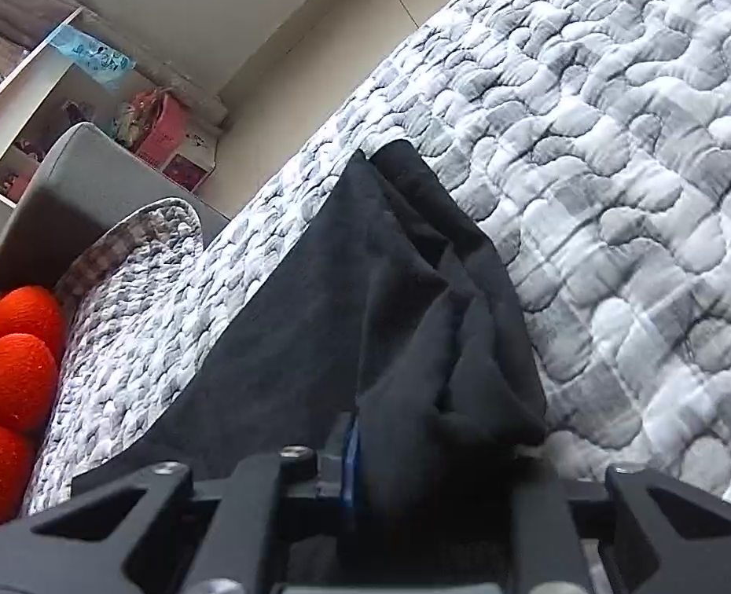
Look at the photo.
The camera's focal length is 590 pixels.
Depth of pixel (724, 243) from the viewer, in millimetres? The depth is 133 millimetres.
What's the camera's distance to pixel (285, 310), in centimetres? Roughly 20 centimetres.
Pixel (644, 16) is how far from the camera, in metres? I'd say 0.20 metres.
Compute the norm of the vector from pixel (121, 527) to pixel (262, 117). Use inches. Close to 76 inches.
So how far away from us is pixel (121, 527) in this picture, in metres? It's about 0.07 metres away.
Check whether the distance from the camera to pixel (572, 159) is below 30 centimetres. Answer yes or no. Yes.
